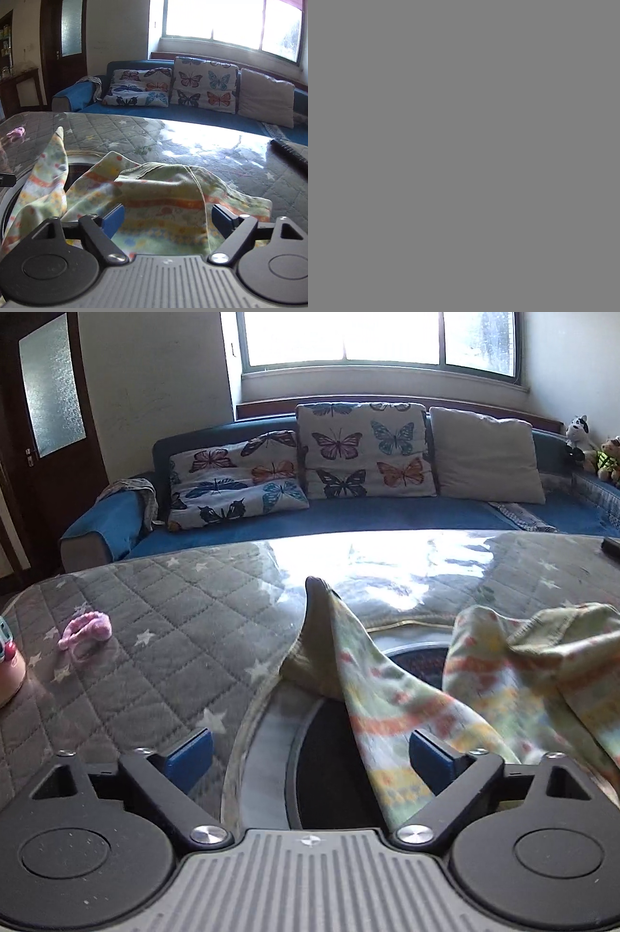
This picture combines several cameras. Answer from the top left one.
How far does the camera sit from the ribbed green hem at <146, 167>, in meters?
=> 0.27 m.
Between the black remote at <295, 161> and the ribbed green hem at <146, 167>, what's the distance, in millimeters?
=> 349 mm.
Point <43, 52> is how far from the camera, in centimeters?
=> 190 cm.
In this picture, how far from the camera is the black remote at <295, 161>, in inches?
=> 13 in.
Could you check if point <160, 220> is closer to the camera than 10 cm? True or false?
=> False.
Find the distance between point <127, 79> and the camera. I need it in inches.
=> 64 in.
